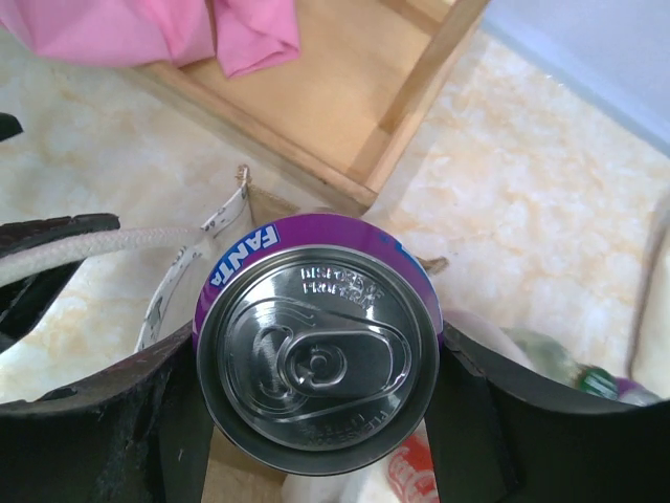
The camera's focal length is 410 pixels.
> Give me the width of the purple-sided can @ (317, 322), please.
Options: 4.8 inches | 2.3 inches | 3.3 inches
2.3 inches
> Range to the purple-sided can @ (317, 322)?
Options: 7.4 inches | 3.7 inches | 14.6 inches | 1.9 inches
3.7 inches
